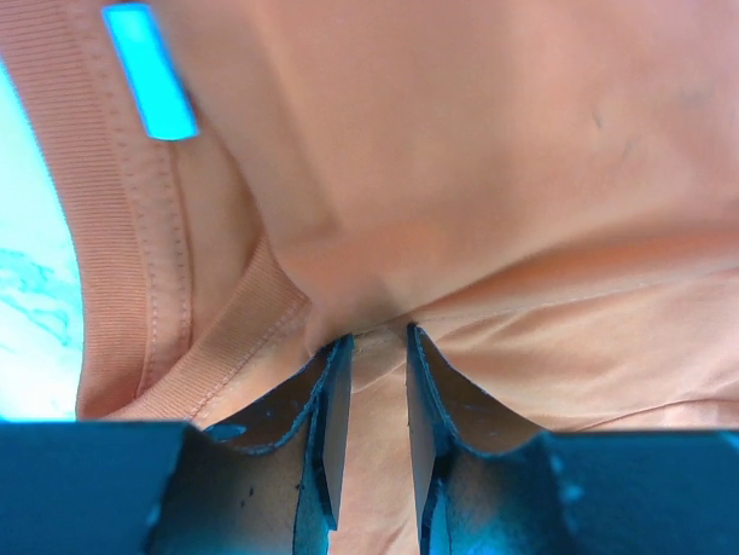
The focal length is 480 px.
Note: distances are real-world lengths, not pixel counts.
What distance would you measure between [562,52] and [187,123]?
8.8 centimetres

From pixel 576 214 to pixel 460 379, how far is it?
0.209ft

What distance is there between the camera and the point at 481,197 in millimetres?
125

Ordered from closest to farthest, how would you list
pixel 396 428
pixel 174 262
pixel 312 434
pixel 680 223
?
1. pixel 312 434
2. pixel 174 262
3. pixel 680 223
4. pixel 396 428

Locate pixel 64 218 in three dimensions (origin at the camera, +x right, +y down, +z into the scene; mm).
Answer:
(-76, -15, 119)

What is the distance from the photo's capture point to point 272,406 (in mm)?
87

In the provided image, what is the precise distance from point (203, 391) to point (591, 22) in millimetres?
142

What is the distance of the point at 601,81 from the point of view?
0.116 metres

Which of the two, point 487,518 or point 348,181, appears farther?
point 348,181

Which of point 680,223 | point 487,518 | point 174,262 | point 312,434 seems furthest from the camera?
point 680,223

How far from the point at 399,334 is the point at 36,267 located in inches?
3.97

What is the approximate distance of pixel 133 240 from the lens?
120 mm

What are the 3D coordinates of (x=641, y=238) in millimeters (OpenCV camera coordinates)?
(86, -12, 147)

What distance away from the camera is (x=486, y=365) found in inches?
6.53

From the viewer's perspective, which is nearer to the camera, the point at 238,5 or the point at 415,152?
the point at 238,5

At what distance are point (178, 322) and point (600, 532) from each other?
0.407 ft

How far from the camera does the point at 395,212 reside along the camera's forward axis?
12.4 cm

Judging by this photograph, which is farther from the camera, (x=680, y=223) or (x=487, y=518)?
(x=680, y=223)

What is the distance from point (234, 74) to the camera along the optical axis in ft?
0.335

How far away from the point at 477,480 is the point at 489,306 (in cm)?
10.1

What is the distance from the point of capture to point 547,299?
151 millimetres

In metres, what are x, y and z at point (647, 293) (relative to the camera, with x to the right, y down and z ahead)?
(0.098, 0.006, 0.163)

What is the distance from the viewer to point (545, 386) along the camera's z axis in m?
0.172
